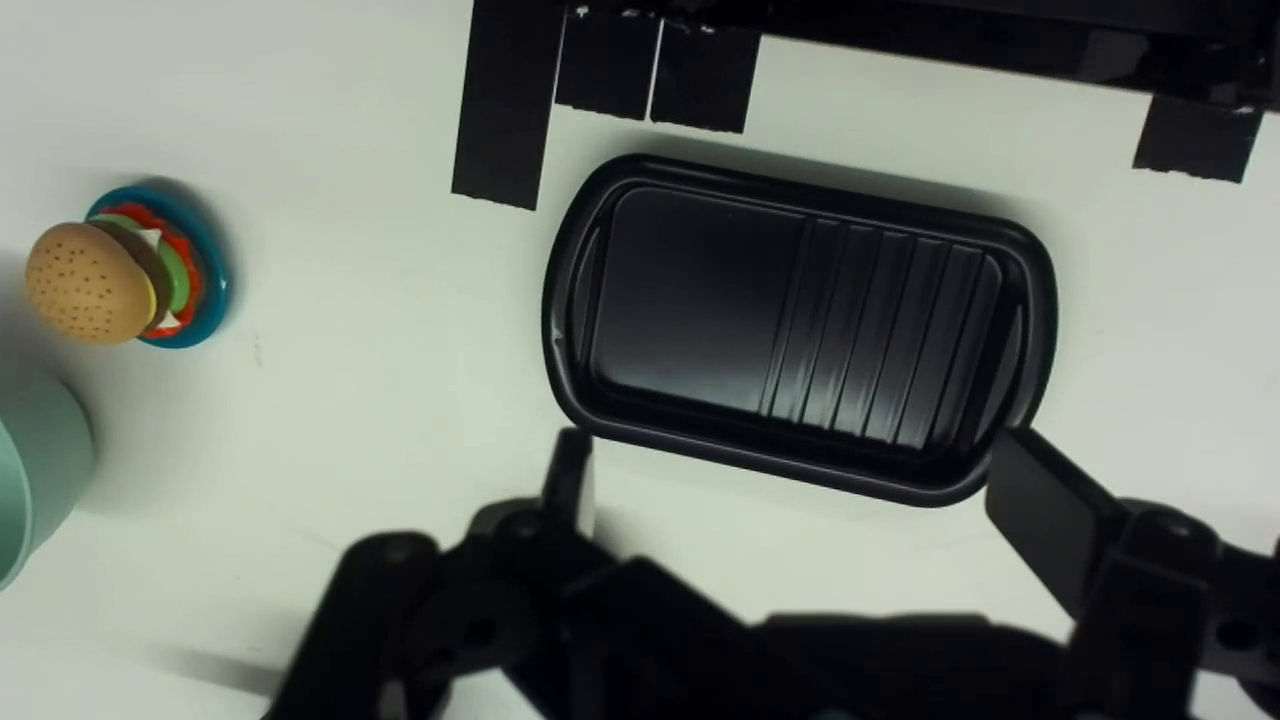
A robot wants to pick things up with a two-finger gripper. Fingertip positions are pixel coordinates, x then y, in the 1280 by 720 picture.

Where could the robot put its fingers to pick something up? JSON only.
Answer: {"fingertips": [[793, 258], [818, 150]]}

